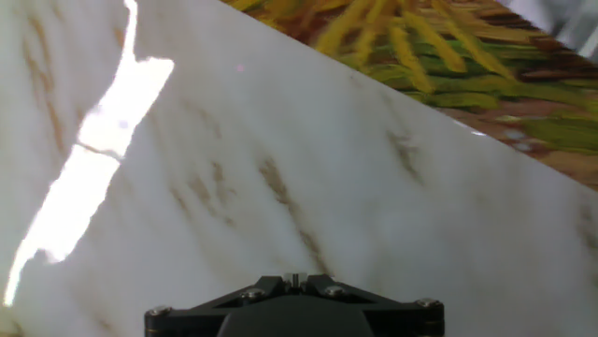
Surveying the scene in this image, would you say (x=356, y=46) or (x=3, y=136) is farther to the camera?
(x=3, y=136)

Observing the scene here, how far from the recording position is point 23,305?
366 mm

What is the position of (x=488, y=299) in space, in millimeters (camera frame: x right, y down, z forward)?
(130, 94, 296)

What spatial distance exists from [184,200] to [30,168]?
139 mm

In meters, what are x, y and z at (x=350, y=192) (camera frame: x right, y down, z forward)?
(0.036, 0.020, 0.308)

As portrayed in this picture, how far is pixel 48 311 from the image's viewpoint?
14.25 inches

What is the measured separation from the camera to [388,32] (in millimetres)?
294

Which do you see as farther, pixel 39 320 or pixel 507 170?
pixel 39 320

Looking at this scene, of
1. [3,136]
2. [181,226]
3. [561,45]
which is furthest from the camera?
[3,136]

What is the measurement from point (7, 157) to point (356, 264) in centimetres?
30.3

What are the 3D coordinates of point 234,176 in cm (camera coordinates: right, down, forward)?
(-5.1, 0.9, 32.3)

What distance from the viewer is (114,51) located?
1.094 ft

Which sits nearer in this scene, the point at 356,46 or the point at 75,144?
the point at 356,46

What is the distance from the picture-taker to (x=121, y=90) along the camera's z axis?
1.099ft

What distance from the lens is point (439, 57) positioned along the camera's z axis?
11.38 inches

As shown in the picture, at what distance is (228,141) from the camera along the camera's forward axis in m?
0.322

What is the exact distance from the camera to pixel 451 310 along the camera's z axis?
0.989ft

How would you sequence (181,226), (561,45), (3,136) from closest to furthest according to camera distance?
(561,45) < (181,226) < (3,136)

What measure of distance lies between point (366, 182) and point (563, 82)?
143 mm

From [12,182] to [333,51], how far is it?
0.290 meters

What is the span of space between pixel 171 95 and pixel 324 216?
0.494ft

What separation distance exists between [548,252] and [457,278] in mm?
62

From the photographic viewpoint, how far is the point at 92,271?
35.2 cm
